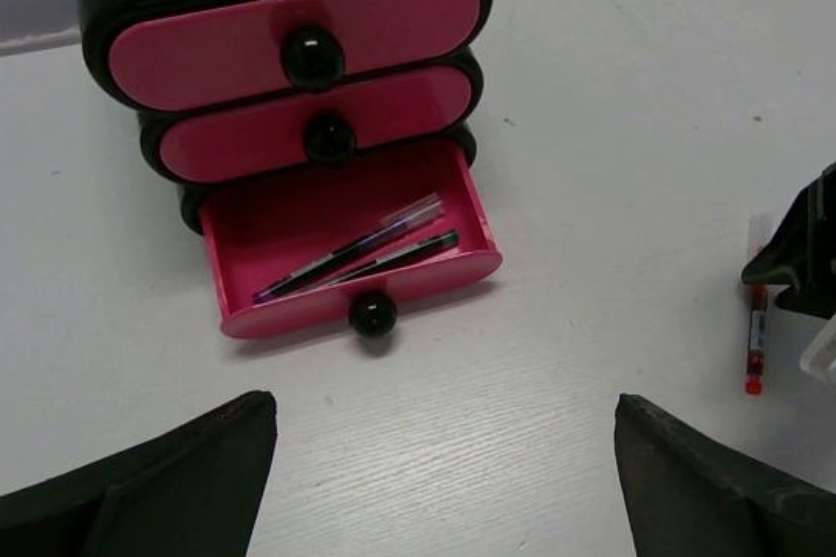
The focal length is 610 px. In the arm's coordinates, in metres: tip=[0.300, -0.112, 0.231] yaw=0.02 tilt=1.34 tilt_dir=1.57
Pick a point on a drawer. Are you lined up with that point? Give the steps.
Drawer: at (181, 37)
Where the gripper would land if lowered straight down: (425, 538)
Gap right in the picture: about -0.118 m
Gap up in the picture: about 0.187 m
Picture right, in the arm's axes = (cos(yaw), sin(yaw)) = (cos(0.02), sin(0.02)) = (1.000, 0.020)
Picture up, in the arm's axes = (-sin(yaw), cos(yaw)) = (-0.020, 1.000)
Move = gap right * picture right + gap up * picture up = -0.118 * (1.000, 0.020) + 0.187 * (-0.020, 1.000) = (-0.122, 0.185) m
New position = tip + move = (0.300, -0.112) + (-0.122, 0.185) = (0.178, 0.073) m
Length of the move = sqrt((-0.122)^2 + 0.185^2) = 0.222 m
Lined up (within 0.02 m)? 0.222 >= 0.02, so no
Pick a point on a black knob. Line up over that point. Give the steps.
Black knob: at (311, 53)
Where the gripper would land if lowered straight down: (425, 538)
Gap right in the picture: about -0.062 m
Gap up in the picture: about 0.191 m
Picture right, in the arm's axes = (cos(yaw), sin(yaw)) = (cos(0.02), sin(0.02)) = (1.000, 0.020)
Picture up, in the arm's axes = (-sin(yaw), cos(yaw)) = (-0.020, 1.000)
Move = gap right * picture right + gap up * picture up = -0.062 * (1.000, 0.020) + 0.191 * (-0.020, 1.000) = (-0.066, 0.190) m
New position = tip + move = (0.300, -0.112) + (-0.066, 0.190) = (0.234, 0.078) m
Length of the move = sqrt((-0.066)^2 + 0.190^2) = 0.201 m
Already lined up (within 0.02 m)? 0.201 >= 0.02, so no
